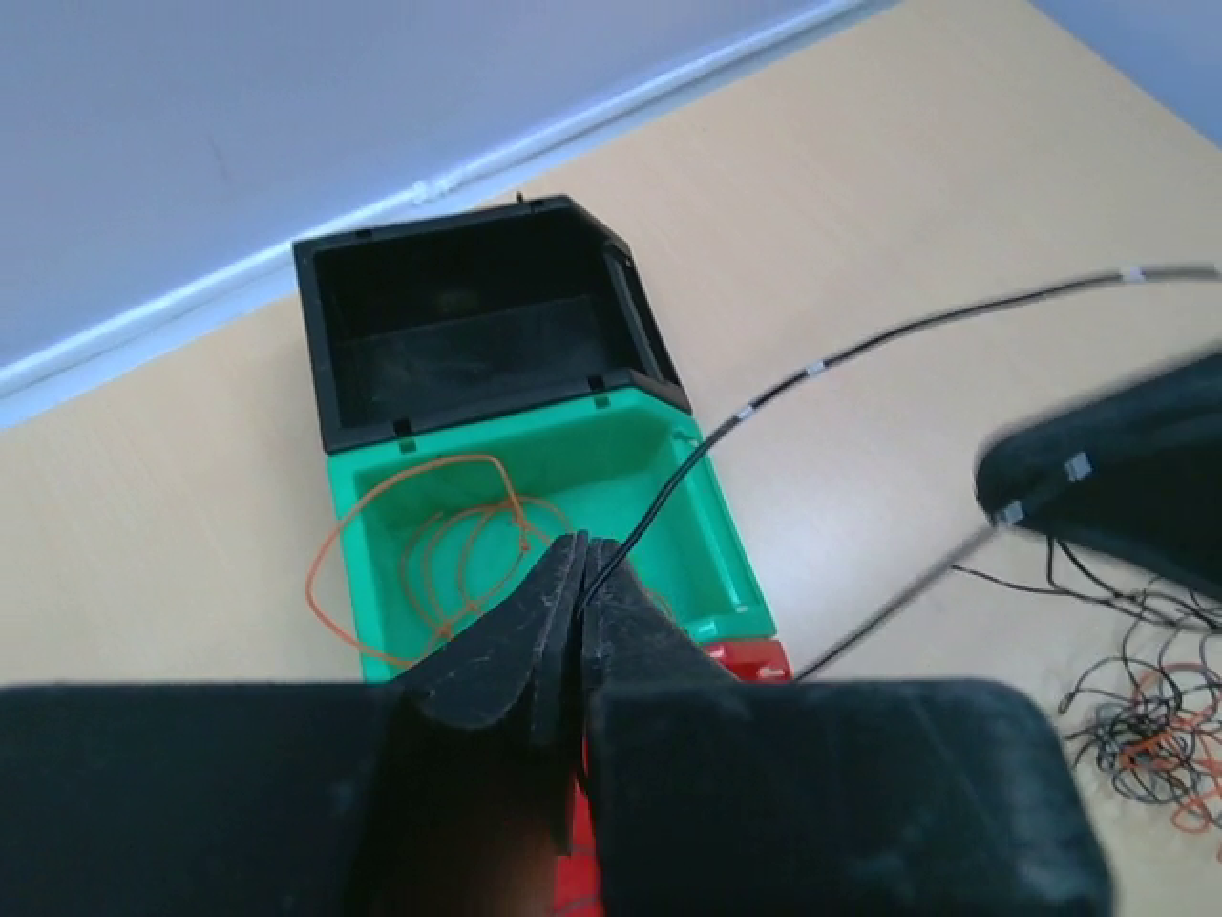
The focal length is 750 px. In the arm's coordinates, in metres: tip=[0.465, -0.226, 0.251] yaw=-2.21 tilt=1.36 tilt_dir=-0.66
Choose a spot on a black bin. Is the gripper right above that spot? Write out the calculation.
Black bin: pixel (503, 310)
Where the gripper would land: (570, 724)
Offset right in the image ≈ -0.045 m
Offset up in the image ≈ 0.231 m
Image right, in the arm's axes = (cos(yaw), sin(yaw)) = (cos(-2.21), sin(-2.21)) = (-0.597, -0.803)
Image up, in the arm's axes = (-sin(yaw), cos(yaw)) = (0.803, -0.597)
Move = offset right × image right + offset up × image up = -0.045 × (-0.597, -0.803) + 0.231 × (0.803, -0.597) = (0.212, -0.102) m
Goal = tip + move = (0.465, -0.226) + (0.212, -0.102) = (0.677, -0.328) m
Length of the move = √(0.212² + (-0.102)²) = 0.235 m
Lined up (within 0.02 m)? 0.235 ≥ 0.02, so no
